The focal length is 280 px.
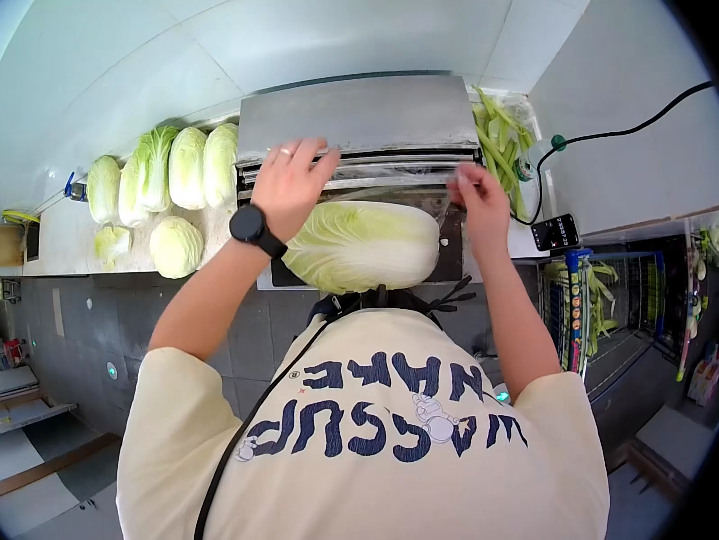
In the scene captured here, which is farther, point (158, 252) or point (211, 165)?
point (158, 252)

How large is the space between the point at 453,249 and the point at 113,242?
1143 millimetres

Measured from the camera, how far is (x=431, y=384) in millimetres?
261

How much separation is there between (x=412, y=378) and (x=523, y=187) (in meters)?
0.611

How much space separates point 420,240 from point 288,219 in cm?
20.3

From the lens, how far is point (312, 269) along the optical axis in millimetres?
429

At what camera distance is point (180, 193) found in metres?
0.599

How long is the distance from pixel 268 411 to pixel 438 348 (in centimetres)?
20.2

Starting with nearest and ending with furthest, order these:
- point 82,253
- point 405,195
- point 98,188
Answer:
point 405,195, point 98,188, point 82,253

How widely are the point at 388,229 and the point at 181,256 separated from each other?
0.559 meters

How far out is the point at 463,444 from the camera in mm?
186

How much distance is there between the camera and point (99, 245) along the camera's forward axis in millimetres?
743

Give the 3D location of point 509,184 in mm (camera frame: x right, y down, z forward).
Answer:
(368, -201, 576)

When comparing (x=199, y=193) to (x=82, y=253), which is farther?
(x=82, y=253)

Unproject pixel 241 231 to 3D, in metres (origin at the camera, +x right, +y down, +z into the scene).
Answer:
(-0.137, -0.045, 0.300)

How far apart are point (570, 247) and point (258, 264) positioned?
0.639m

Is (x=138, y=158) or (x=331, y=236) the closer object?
(x=331, y=236)

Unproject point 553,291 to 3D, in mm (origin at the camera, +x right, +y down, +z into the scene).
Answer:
(720, 84, 835)

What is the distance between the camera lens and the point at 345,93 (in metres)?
0.468

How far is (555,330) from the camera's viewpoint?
814 millimetres

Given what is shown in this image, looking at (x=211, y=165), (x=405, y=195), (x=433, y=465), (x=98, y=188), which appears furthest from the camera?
(x=98, y=188)

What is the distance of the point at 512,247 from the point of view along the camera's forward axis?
2.079 ft

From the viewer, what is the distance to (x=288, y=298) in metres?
1.503
